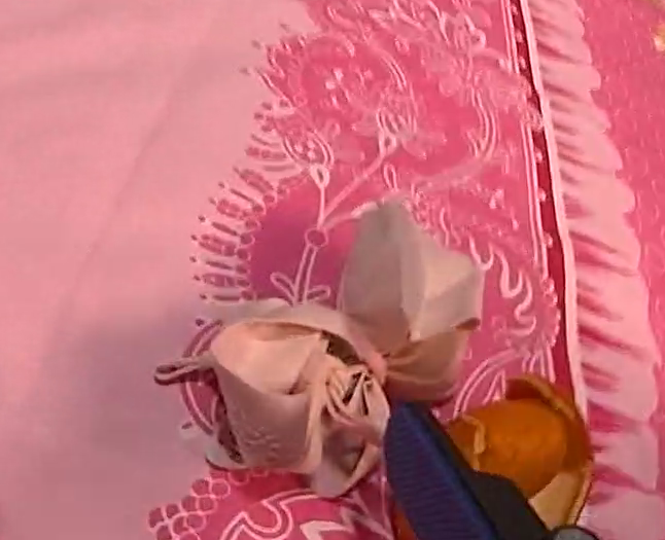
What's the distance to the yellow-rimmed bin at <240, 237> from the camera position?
No yellow-rimmed bin in view, so I can't say.
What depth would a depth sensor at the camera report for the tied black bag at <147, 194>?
The camera can't see the tied black bag from here.
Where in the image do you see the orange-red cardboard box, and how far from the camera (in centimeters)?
This photo doesn't show any orange-red cardboard box.
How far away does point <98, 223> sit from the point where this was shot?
Estimated at 18.5 cm.
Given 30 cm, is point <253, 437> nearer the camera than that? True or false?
true
